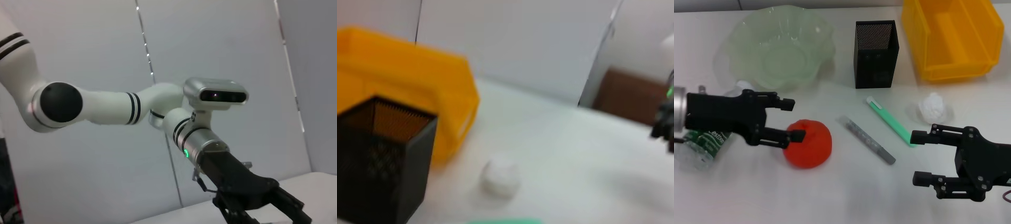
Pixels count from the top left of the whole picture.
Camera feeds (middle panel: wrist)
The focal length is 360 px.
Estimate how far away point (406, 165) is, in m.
0.31
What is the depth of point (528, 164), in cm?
52.7
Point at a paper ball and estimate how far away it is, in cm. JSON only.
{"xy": [501, 176], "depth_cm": 43.8}
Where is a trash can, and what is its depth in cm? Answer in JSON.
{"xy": [390, 82], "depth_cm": 41.7}
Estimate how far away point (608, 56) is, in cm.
276.2
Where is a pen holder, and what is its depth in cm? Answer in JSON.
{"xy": [380, 163], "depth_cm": 31.2}
